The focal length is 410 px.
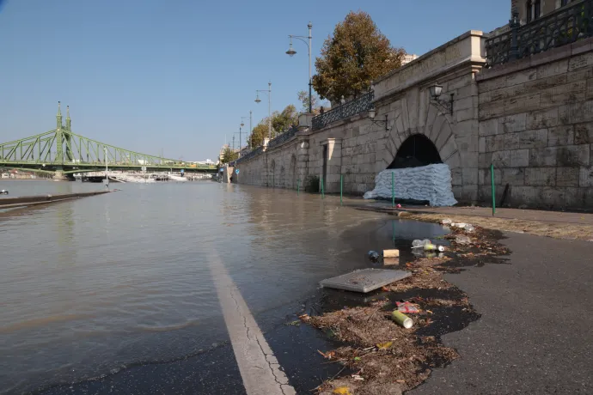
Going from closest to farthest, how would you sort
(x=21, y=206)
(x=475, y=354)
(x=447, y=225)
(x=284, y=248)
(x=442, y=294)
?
1. (x=475, y=354)
2. (x=442, y=294)
3. (x=284, y=248)
4. (x=447, y=225)
5. (x=21, y=206)

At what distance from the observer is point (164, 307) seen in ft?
12.3

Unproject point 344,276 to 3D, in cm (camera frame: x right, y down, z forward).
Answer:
(53, 88, 455)

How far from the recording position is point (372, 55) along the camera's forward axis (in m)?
31.2

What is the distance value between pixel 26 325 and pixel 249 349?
1.92 m

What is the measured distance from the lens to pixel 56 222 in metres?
11.0

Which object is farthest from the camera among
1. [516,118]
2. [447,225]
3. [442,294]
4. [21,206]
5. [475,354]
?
[21,206]

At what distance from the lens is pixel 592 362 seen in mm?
2469

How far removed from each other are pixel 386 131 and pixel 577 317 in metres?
15.8

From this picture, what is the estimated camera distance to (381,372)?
242 centimetres

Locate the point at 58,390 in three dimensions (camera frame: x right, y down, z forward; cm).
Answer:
(-133, 108, 228)

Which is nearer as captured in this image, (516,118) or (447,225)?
(447,225)

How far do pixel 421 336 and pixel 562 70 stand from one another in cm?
984

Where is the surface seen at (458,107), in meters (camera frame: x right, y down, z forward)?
(5.26, -2.92, 13.26)

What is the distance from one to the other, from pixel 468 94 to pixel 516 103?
1.82m

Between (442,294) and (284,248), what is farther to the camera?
(284,248)

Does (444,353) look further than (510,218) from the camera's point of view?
No

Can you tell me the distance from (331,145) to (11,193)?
37936 mm

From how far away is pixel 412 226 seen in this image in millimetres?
9391

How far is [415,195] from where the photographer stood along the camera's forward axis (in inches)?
601

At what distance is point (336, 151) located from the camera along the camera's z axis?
78.8 feet

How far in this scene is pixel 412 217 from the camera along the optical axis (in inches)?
437

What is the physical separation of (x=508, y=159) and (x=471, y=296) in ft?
29.3
